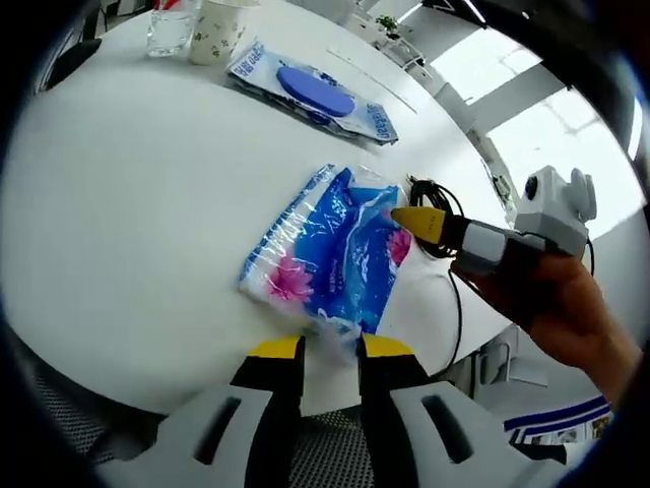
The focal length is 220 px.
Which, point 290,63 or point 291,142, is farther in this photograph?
point 290,63

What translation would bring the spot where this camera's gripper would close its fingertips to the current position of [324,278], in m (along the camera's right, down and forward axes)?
(-0.002, -0.028, 0.010)

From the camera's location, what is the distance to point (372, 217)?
0.158m

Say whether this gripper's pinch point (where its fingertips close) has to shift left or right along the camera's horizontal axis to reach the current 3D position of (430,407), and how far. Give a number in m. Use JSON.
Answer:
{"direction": "right", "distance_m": 0.030}

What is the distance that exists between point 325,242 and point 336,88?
0.228 m

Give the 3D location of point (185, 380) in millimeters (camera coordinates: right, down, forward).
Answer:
(-77, 72, 75)

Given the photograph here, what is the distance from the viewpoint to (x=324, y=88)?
0.216 metres

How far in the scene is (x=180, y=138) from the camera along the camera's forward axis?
112 millimetres

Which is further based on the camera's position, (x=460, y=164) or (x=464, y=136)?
(x=464, y=136)

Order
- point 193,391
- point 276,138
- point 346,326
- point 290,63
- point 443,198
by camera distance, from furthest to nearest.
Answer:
point 443,198
point 290,63
point 276,138
point 346,326
point 193,391

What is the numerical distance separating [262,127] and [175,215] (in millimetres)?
105

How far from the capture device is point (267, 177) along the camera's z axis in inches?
5.73

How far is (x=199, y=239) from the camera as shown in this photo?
10.6 centimetres

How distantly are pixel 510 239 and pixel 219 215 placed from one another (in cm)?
19.3

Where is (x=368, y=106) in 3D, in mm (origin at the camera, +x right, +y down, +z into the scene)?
(53, -196, 261)

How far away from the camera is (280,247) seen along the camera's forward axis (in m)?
0.129

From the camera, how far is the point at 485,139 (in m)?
1.976

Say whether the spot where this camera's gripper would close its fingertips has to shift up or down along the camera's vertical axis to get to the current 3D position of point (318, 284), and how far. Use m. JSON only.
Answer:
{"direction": "up", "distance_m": 0.025}

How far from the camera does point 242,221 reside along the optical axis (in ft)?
0.410

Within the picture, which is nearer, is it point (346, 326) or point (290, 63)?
point (346, 326)

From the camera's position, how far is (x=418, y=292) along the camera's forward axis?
8.00 inches

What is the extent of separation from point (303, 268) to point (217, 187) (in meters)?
0.076

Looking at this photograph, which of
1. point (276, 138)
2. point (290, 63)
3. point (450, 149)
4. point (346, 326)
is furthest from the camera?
point (450, 149)

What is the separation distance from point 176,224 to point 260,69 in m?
0.189

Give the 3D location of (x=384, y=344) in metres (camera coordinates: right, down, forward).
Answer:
(0.021, 0.041, 0.078)

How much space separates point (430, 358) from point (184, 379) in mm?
216

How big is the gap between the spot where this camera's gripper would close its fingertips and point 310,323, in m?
0.011
